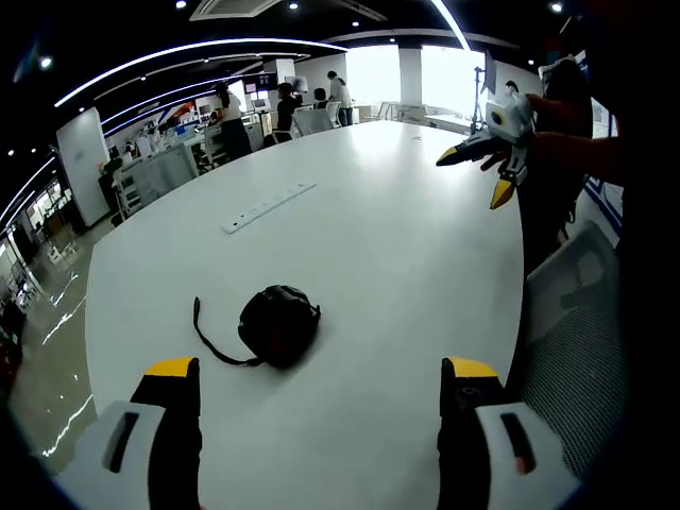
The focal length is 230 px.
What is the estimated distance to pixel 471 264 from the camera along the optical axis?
1.167 ft

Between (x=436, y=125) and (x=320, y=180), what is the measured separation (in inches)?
115.00

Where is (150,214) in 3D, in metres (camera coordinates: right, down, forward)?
(-0.701, -0.188, 0.649)

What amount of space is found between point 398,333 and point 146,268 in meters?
0.555

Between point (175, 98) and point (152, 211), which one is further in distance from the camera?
point (175, 98)

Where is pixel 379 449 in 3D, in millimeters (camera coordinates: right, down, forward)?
(49, 194, 170)

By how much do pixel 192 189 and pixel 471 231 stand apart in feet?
3.104

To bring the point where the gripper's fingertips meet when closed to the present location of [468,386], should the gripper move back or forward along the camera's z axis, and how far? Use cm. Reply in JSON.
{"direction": "back", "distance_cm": 4.3}

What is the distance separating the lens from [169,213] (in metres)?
0.618

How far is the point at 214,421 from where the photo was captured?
19.2 cm

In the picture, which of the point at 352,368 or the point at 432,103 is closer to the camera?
the point at 352,368

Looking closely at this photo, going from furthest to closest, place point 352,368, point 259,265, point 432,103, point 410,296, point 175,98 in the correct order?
point 175,98, point 432,103, point 259,265, point 410,296, point 352,368

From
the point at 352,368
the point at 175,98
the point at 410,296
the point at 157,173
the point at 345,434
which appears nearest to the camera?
the point at 345,434

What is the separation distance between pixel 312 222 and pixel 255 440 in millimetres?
413

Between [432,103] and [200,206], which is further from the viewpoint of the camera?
[432,103]

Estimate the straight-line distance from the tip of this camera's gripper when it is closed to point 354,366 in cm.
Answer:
14.9

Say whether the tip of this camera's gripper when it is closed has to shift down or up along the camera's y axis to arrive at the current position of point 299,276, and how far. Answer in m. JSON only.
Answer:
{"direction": "up", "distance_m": 0.036}

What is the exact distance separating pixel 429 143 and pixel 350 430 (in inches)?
52.13

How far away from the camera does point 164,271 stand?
0.393m

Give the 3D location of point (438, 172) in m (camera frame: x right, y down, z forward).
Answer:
(0.379, -0.322, 0.698)

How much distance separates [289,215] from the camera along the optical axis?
50.9 cm

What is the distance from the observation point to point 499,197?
258 mm

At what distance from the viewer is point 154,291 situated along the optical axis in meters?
0.350

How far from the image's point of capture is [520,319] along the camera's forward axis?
257 millimetres

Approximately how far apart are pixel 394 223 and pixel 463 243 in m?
0.153

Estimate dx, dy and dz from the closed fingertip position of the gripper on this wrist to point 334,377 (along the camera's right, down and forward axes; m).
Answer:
(-0.001, 0.075, 0.123)

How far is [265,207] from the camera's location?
55.0 cm
